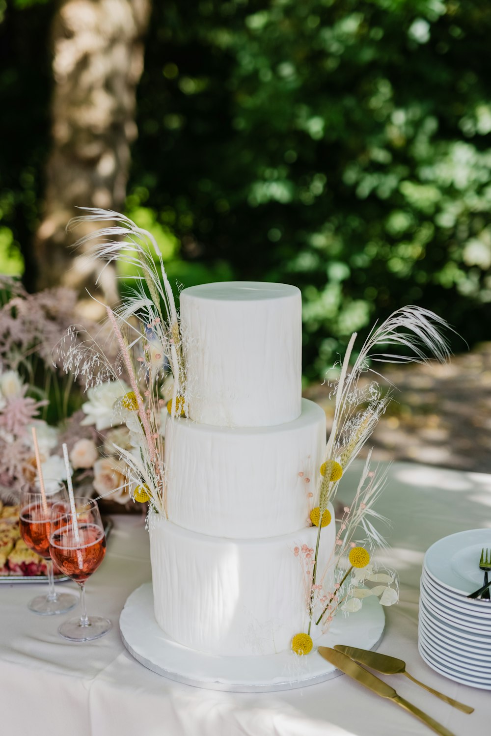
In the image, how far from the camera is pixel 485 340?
6.37 m

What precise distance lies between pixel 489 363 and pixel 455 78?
2.31 meters

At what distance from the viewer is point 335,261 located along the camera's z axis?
5648 mm

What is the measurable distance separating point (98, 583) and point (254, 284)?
0.75 m

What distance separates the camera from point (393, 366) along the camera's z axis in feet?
20.0

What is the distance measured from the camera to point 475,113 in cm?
527

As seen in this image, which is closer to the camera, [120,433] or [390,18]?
[120,433]

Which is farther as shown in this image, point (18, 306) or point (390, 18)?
point (390, 18)

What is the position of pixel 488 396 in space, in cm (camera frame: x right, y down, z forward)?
(190, 22, 558)

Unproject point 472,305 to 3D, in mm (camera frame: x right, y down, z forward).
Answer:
(1947, -539, 6109)

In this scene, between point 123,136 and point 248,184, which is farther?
point 248,184

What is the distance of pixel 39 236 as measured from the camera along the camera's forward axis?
406 centimetres

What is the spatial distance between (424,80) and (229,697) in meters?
5.11

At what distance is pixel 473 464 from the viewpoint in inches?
183

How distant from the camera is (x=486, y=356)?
6.23 m

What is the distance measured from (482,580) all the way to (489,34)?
5.06 meters

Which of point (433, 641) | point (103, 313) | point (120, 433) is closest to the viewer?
point (433, 641)

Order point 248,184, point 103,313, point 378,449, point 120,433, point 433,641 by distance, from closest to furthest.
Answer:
point 433,641 → point 120,433 → point 103,313 → point 378,449 → point 248,184

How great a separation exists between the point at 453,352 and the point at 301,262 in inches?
69.0

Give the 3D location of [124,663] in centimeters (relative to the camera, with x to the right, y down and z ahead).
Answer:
(-22, 53, 129)

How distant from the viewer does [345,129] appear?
5.36 meters

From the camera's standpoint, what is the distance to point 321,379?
578cm

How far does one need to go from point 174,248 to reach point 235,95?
164cm
